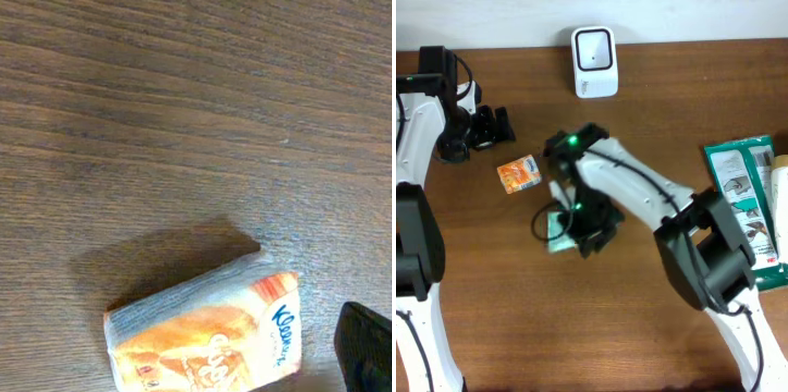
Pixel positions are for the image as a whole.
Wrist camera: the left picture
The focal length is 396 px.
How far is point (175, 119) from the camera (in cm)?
14.5
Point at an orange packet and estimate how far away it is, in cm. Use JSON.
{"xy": [210, 337], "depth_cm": 14.2}
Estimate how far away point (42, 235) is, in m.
0.143
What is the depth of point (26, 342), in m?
0.153
